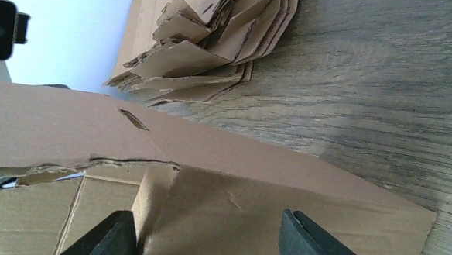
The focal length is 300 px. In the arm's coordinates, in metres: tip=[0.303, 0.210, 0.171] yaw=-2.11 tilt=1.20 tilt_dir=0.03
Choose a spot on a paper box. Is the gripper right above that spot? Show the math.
Paper box: at (208, 191)
Going straight down, the gripper lands at: (228, 229)
Gap right in the image ≈ 0.001 m
Gap up in the image ≈ 0.011 m
Image right, in the arm's axes = (cos(yaw), sin(yaw)) = (cos(-2.11), sin(-2.11)) = (-0.513, -0.858)
Image up, in the arm's axes = (-sin(yaw), cos(yaw)) = (0.858, -0.513)
Move = gap right × image right + gap up × image up = 0.001 × (-0.513, -0.858) + 0.011 × (0.858, -0.513) = (0.009, -0.007) m
New position = tip + move = (0.303, 0.210) + (0.009, -0.007) = (0.312, 0.203) m
Length of the move = √(0.009² + (-0.007)²) = 0.011 m
Lined up (within 0.02 m)? 0.011 < 0.02, so yes
